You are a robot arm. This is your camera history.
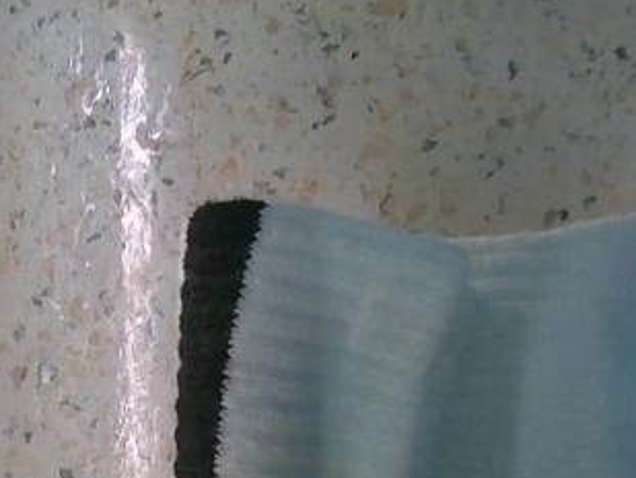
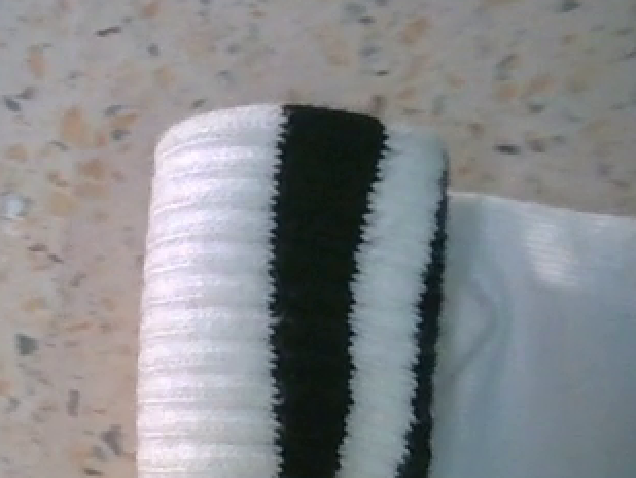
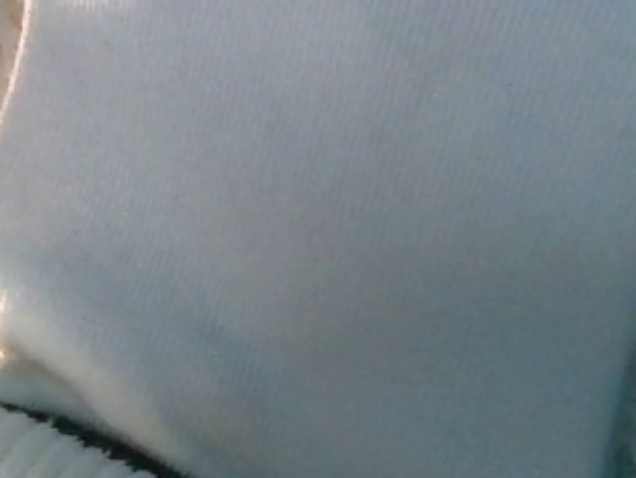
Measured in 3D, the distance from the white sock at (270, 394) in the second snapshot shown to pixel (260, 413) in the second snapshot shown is 0.2 cm.
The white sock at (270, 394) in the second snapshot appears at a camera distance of 7.9 cm.
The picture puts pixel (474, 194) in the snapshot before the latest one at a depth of 11.2 cm.
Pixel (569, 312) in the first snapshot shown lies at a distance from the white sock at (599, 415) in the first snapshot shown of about 1.5 cm.
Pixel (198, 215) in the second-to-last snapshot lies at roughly 8.2 cm from the camera.
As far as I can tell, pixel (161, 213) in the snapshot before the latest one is 8.3 cm from the camera.
